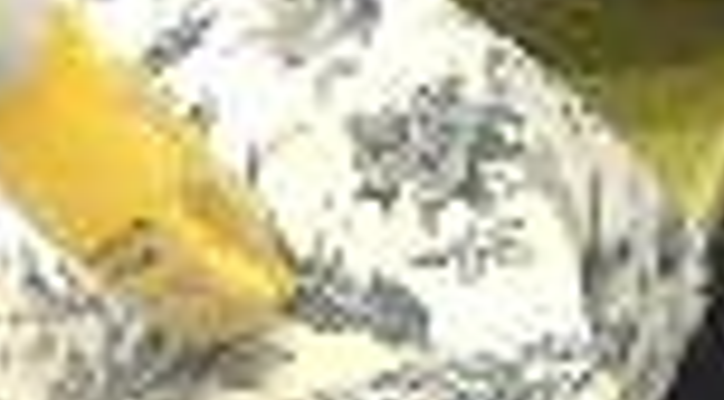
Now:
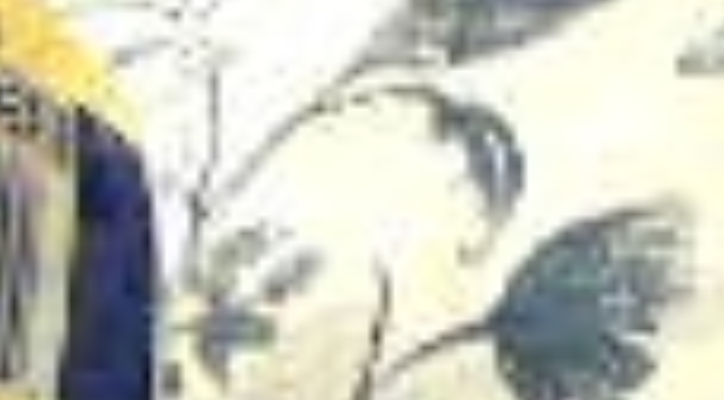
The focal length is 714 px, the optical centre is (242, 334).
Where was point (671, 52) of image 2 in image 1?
[217, 52]
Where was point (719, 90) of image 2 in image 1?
[230, 58]
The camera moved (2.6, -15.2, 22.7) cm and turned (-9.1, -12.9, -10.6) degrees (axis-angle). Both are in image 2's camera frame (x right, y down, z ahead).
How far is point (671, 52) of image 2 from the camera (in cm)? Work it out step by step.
Same point in image 1: (217, 52)
Lens distortion: too large to triangulate
Estimated depth ≈ 10.6 cm
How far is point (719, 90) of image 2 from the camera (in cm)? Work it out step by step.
Same point in image 1: (230, 58)
Lens distortion: too large to triangulate
Estimated depth ≈ 9.9 cm
